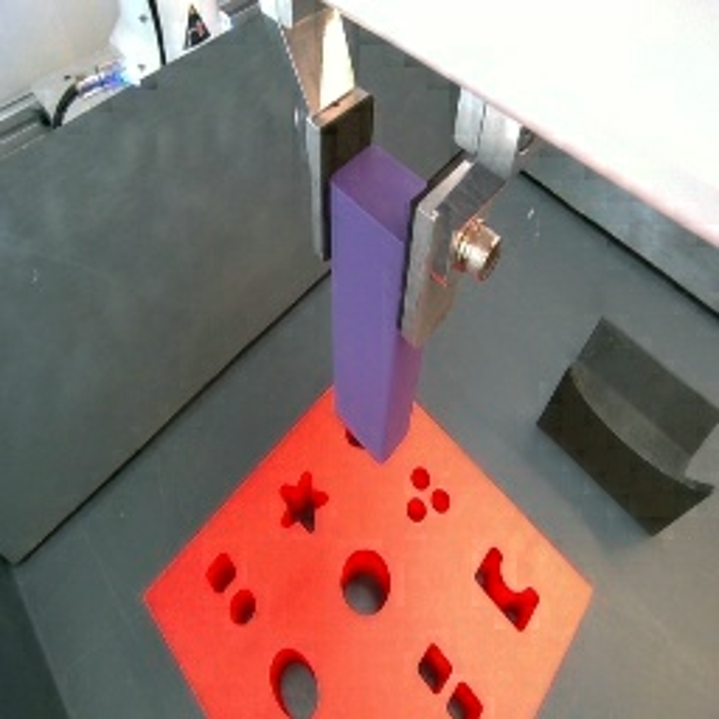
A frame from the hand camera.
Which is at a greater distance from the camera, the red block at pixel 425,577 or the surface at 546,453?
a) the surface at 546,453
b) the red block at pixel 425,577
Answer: a
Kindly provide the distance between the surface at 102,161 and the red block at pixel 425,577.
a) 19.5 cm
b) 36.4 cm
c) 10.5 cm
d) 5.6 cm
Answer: b
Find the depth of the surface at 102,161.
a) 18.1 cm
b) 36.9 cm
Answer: b
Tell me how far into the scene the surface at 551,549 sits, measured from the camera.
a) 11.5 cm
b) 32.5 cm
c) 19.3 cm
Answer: b
